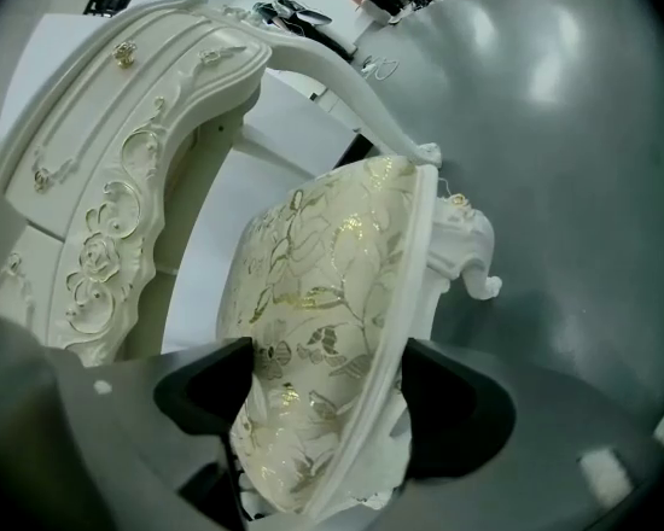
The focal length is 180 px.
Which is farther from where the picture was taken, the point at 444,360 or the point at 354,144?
the point at 354,144

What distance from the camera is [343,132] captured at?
75.0 centimetres

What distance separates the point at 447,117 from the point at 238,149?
73.0 cm

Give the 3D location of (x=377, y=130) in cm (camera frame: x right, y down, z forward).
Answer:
(11.6, -33.2, 38.0)

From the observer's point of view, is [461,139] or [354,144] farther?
[354,144]

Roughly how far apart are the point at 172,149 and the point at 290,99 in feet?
2.366

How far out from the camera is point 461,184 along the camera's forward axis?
0.410 metres

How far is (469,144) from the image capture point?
1.313 ft

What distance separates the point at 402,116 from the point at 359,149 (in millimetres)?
259

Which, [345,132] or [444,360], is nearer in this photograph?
[444,360]

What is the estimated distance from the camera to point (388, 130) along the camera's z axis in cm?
37.6

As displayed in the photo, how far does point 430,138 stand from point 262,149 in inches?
22.99

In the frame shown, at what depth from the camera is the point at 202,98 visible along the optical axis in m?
0.123

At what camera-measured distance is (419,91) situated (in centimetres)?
59.8

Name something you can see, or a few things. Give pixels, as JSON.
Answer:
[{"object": "stool", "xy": [325, 292]}]

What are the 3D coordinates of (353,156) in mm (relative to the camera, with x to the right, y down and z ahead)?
(108, -536, 806)

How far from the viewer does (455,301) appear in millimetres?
371

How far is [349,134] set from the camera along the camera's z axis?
2.509ft
